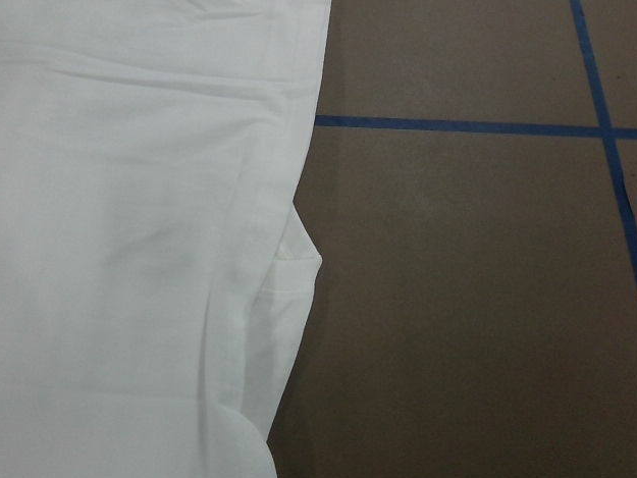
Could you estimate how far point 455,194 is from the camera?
0.34 meters

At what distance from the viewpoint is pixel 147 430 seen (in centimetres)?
27.5

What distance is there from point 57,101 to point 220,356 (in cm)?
23.6

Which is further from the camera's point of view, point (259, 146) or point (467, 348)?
point (259, 146)

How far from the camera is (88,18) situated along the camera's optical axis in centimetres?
40.2

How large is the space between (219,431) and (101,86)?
271 mm

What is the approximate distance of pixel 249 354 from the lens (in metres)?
0.29

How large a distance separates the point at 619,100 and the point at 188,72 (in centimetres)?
34.8

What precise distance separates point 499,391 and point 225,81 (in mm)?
300

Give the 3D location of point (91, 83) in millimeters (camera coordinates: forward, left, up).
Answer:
(363, 176, 121)

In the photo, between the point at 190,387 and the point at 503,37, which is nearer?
the point at 190,387

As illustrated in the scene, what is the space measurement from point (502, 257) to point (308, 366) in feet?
0.50

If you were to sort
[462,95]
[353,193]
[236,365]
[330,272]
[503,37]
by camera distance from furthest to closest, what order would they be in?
1. [503,37]
2. [462,95]
3. [353,193]
4. [330,272]
5. [236,365]

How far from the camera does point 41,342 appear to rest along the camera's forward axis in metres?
0.29

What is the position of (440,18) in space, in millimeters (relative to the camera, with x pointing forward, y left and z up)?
(411, -107, 193)

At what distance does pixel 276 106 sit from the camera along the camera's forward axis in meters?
0.36

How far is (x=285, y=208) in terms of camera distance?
1.070 feet

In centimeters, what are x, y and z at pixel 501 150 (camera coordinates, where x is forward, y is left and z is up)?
(35.7, -13.9, 6.7)

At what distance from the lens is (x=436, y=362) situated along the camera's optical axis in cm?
29.5

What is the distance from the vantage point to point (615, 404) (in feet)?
0.94

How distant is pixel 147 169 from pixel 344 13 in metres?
0.22

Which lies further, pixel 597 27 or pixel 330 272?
pixel 597 27

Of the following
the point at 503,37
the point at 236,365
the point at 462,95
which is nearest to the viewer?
the point at 236,365
